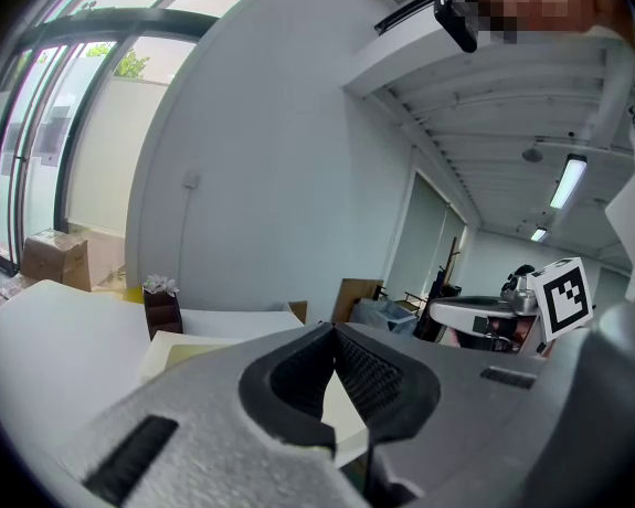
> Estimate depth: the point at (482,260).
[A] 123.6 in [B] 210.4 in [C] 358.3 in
A
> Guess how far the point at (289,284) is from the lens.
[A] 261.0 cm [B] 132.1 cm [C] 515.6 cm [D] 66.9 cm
B
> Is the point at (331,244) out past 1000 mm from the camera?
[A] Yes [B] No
A
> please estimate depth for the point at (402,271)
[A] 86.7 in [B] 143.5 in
A
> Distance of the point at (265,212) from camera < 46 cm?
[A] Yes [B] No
B
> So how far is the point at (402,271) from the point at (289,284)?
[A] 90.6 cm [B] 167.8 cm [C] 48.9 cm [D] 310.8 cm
B
